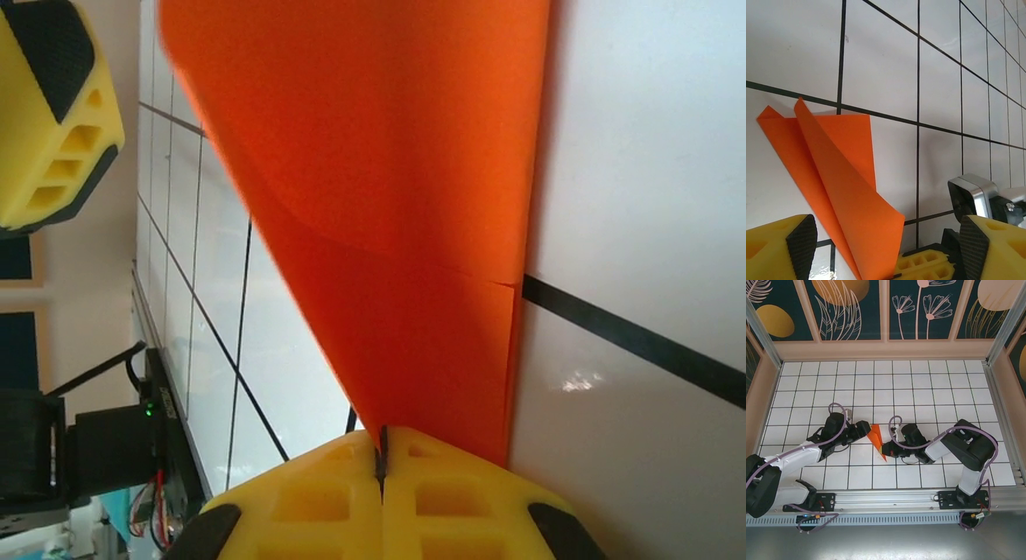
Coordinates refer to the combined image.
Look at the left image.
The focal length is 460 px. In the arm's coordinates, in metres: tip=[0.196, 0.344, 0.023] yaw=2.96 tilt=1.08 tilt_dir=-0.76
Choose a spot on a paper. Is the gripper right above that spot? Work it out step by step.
Paper: pixel (396, 175)
Where the gripper would land: (433, 443)
Offset right in the image ≈ 0.017 m, ignoring height (the point only appears left of the landing spot because of the viewpoint)
Offset up in the image ≈ 0.053 m
Image right, in the arm's axes = (cos(yaw), sin(yaw)) = (cos(2.96), sin(2.96)) = (-0.984, 0.181)
Image up, in the arm's axes = (-sin(yaw), cos(yaw)) = (-0.181, -0.984)
Move = offset right × image right + offset up × image up = 0.017 × (-0.984, 0.181) + 0.053 × (-0.181, -0.984) = (-0.026, -0.049) m
Target = tip + move = (0.196, 0.344) + (-0.026, -0.049) = (0.170, 0.295) m
Distance to move = √((-0.026)² + (-0.049)²) = 0.055 m
Lined up (within 0.02 m)? 0.055 ≥ 0.02, so no
